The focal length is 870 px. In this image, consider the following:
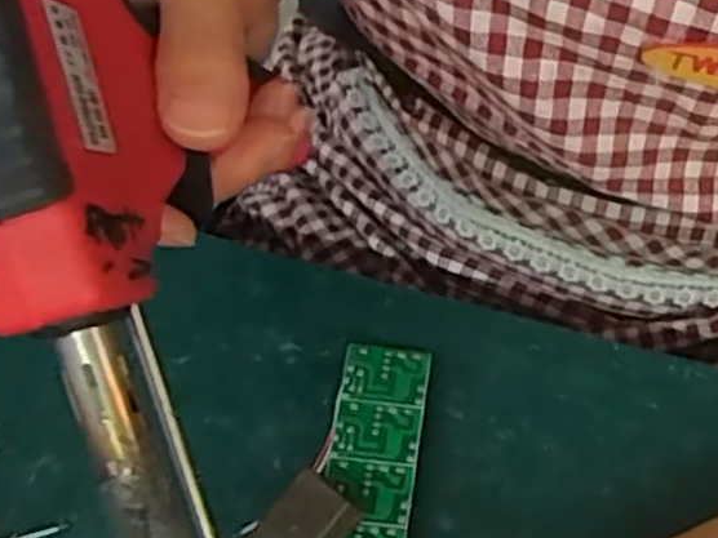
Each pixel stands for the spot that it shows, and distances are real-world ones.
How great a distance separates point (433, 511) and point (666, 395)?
3.35 inches

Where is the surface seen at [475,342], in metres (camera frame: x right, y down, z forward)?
(0.042, 0.026, 0.300)

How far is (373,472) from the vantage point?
27.4cm

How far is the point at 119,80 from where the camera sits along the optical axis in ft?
0.717

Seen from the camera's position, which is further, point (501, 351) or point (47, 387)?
point (47, 387)

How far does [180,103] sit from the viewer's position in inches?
9.03

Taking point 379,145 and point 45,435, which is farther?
point 379,145

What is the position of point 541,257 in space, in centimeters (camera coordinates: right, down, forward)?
(8.0, -0.5, 37.0)

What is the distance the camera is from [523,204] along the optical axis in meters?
0.352

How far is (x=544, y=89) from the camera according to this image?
24.9cm

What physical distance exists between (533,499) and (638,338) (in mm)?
119

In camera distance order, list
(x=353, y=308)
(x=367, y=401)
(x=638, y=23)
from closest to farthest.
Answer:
(x=638, y=23) → (x=367, y=401) → (x=353, y=308)

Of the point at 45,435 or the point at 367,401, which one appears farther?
the point at 45,435

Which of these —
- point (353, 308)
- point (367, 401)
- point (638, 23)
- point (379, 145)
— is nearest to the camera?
point (638, 23)

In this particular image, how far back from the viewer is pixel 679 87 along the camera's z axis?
0.751 feet

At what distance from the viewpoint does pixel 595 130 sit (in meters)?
0.258

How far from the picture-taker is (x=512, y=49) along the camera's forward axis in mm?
242

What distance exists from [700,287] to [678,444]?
113mm

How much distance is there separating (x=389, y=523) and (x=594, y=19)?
0.159 metres

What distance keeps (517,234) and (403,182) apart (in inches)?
2.48

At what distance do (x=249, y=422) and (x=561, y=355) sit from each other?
0.109 meters

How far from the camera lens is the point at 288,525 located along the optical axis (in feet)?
0.836

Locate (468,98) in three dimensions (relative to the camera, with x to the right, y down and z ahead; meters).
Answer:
(0.037, -0.056, 0.289)
